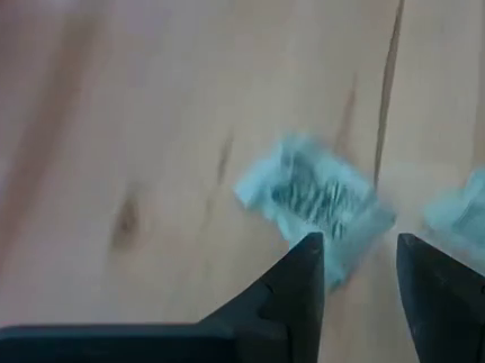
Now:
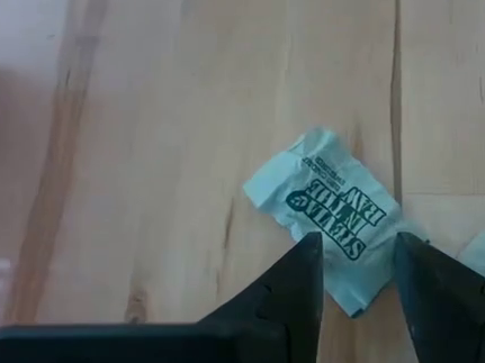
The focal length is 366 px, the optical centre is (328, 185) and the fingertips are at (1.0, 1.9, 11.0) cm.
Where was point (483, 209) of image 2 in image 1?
[449, 175]
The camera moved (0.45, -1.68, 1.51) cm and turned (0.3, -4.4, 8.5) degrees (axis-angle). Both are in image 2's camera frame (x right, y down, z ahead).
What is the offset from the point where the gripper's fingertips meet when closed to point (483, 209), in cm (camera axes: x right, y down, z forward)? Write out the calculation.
Match in image 1: (449, 175)
Lens distortion: small
Without the rotation = (449, 175) rotated by (-0.3, 4.4, -8.5) degrees = (478, 156)
Shift in y = 156 - 209 = -53 px
Pixels from centre = 156 - 185 = -29 px
Depth = (focal length * move down - pixels from centre * move ahead) / shift = (366 * (-1.68) - (-29) * 1.51) / (-53) = (-614.88 - (-43.79)) / (-53) = -571.09 / (-53) = 10.8 cm
Right of the camera = (x - centre x) * depth / focal length = (483 - 328) * 10.8 / 366 = 4.6 cm
Down from the camera = (y - centre y) * depth / focal length = (209 - 185) * 10.8 / 366 = 0.7 cm
Offset = (right, down, depth) - fingertips = (4.6, 0.7, 10.8) - (1.0, 1.9, 11.0) = (3.6, -1.2, -0.2) cm
Between the fingers? maybe
